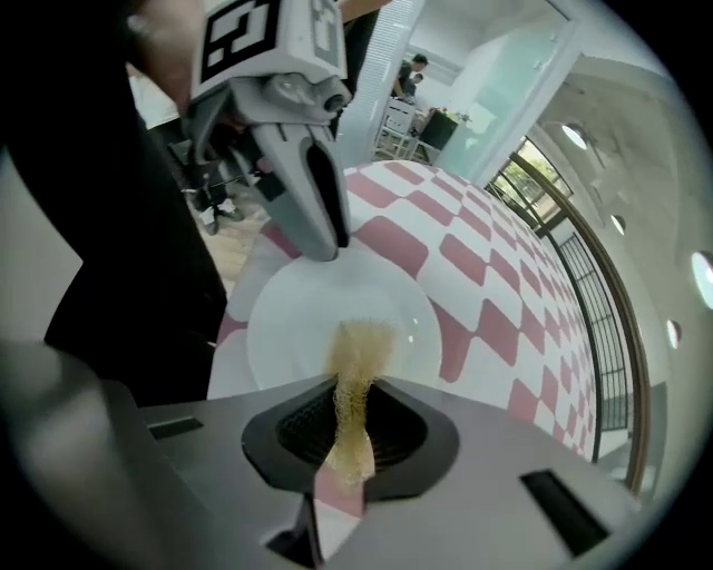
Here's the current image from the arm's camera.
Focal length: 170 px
Point to a plate. (301,328)
